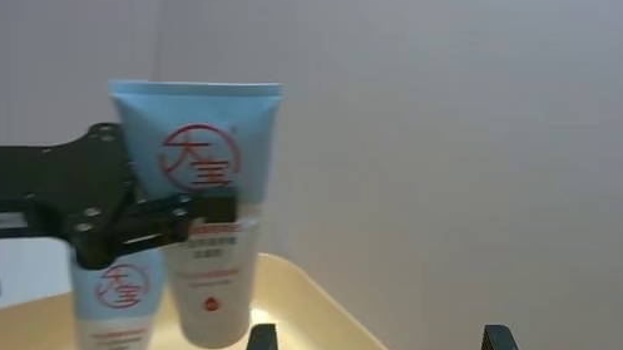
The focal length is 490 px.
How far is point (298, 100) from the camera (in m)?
0.543
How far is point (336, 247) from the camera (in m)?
0.543
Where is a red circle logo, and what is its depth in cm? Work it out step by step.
Pixel: (199, 159)
Edge pixels: (159, 158), (240, 158)
Span in pixels = 240 − 159 = 81 px
Actual span ≈ 3.8 cm
Depth = focal length × actual span ÷ span in pixels = 490 × 3.8 ÷ 81 = 23.0 cm
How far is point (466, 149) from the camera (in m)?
0.414
